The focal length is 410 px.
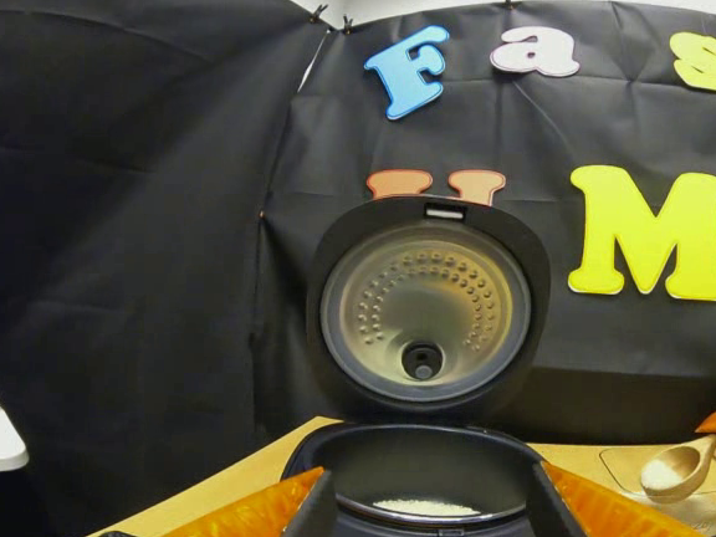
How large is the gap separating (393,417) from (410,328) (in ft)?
0.337

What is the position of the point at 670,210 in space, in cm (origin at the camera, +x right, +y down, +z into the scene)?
(56.6, -14.3, 55.4)

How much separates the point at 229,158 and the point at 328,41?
57.2 cm

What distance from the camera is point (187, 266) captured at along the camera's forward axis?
2.704 ft

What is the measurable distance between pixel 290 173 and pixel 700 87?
1.005 m

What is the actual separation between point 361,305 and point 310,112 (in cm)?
84.6

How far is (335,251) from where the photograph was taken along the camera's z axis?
0.314m

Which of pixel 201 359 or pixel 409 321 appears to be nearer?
pixel 409 321

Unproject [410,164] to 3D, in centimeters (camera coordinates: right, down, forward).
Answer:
(11.1, -26.9, 86.0)

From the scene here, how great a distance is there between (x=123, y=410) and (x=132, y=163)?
1.937ft

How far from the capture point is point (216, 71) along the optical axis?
848 mm

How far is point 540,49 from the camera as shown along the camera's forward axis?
0.745 meters

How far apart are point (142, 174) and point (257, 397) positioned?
0.639m

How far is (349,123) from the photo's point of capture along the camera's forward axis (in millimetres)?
959

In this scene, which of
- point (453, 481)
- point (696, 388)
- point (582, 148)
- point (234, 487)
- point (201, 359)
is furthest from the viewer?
point (201, 359)

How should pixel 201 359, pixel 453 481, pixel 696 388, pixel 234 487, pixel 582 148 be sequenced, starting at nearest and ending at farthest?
pixel 453 481, pixel 234 487, pixel 696 388, pixel 582 148, pixel 201 359

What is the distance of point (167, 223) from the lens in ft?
2.618

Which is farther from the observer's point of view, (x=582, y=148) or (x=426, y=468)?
(x=582, y=148)

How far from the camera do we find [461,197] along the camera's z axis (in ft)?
2.574

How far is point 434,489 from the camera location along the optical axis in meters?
0.330

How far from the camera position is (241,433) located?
2.827 ft

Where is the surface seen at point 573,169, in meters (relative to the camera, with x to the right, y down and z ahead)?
(0.409, -0.234, 0.667)
